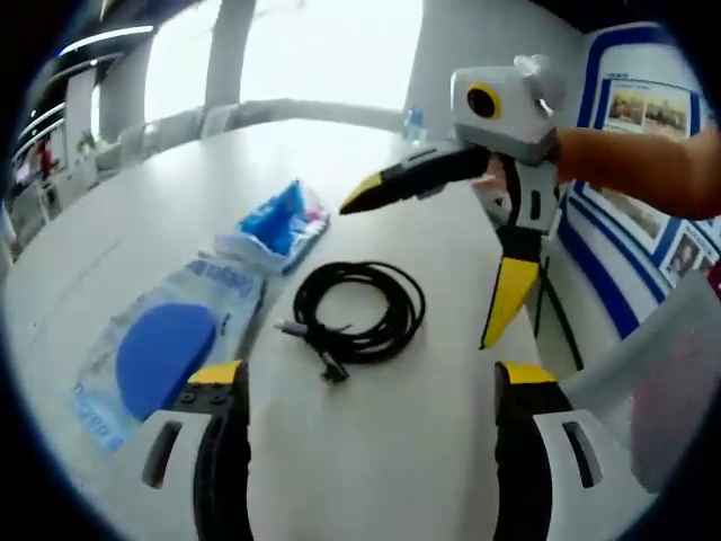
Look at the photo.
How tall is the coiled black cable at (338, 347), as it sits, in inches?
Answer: 0.6 inches
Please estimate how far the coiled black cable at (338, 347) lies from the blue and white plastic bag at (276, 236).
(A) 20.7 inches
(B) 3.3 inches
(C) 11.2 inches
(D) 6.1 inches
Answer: (D) 6.1 inches
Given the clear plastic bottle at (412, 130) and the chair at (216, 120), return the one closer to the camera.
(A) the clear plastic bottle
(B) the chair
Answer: (B) the chair
